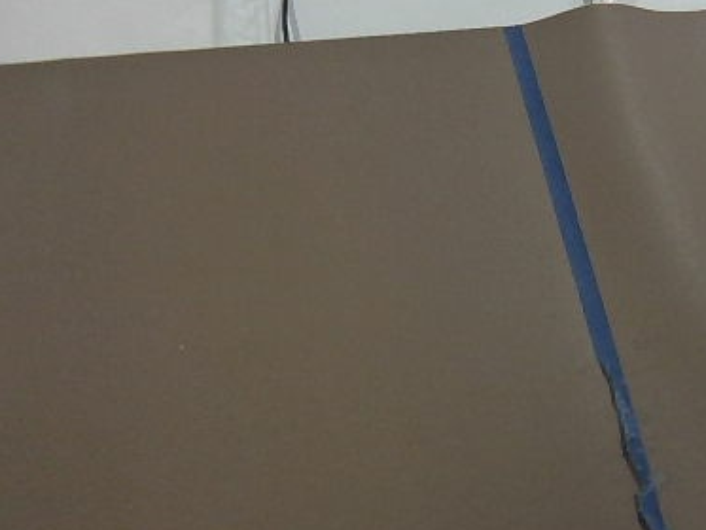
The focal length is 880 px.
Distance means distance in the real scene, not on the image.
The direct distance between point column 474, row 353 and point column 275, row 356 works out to eighty-four millimetres.
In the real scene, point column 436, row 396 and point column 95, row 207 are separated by one hundred seventy-five millimetres, point to point.
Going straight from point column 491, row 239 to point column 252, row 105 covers one hundred thirty-five millimetres.
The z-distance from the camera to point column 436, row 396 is three hundred sixty-nine millimetres.
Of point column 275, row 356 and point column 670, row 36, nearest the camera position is point column 275, row 356.
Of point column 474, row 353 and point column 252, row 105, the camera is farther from point column 252, row 105.
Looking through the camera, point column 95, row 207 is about four hundred ten millimetres away.
